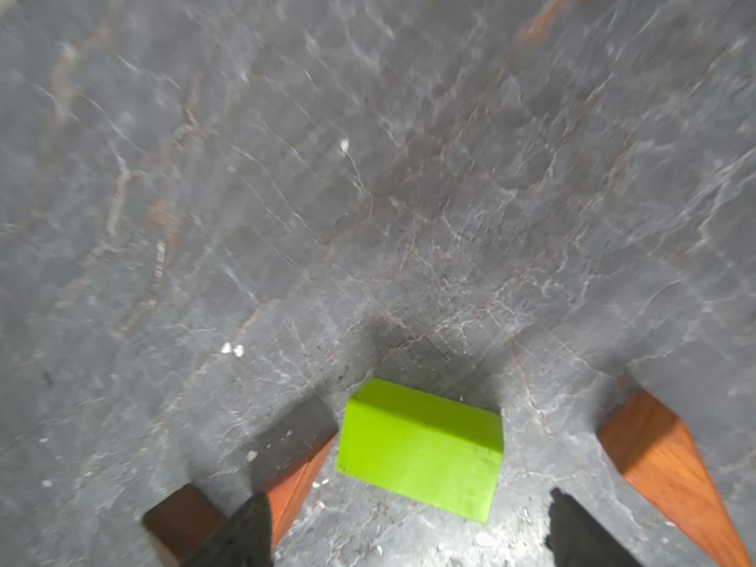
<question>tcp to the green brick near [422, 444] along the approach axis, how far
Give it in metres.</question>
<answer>0.032 m.</answer>
